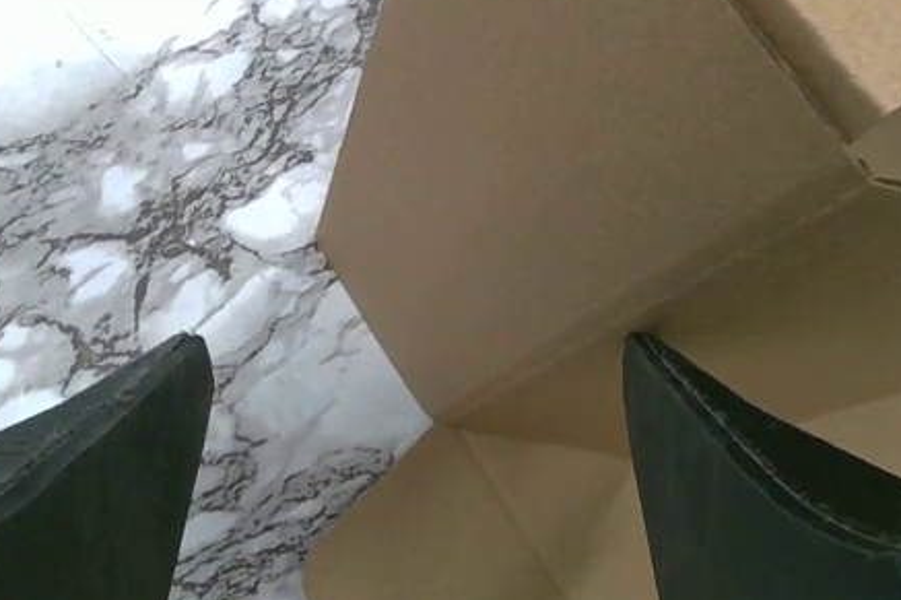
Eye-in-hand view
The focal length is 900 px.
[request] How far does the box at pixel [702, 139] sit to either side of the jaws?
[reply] 3.4 cm right
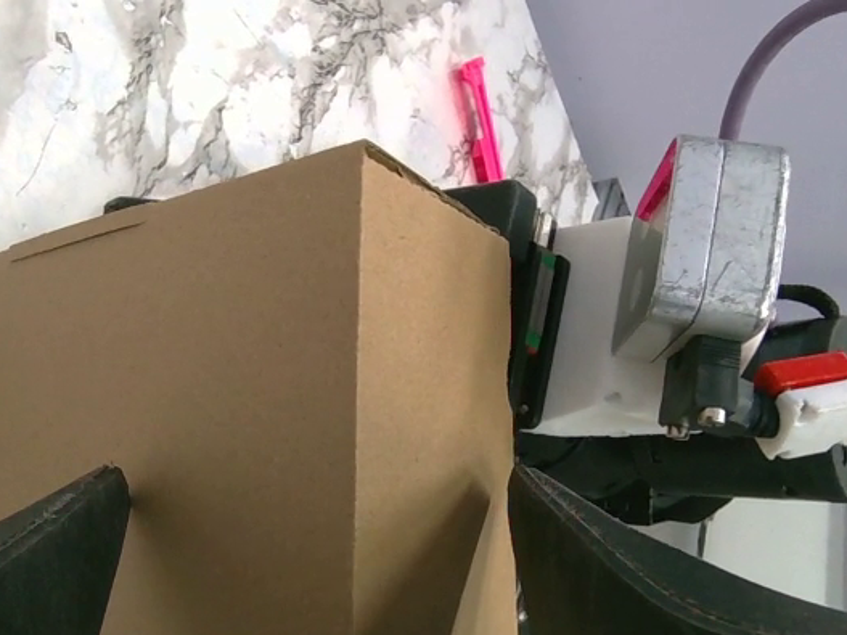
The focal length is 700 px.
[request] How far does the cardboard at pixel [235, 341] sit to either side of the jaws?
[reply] 1.5 cm left
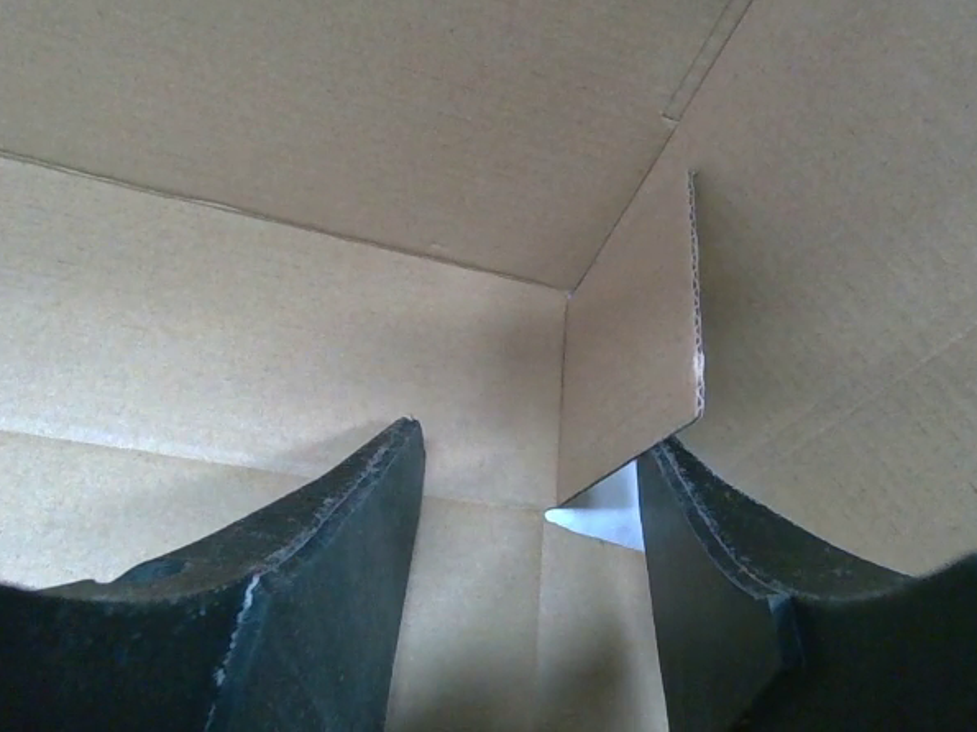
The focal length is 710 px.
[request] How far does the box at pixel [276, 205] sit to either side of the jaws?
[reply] 5.8 cm left
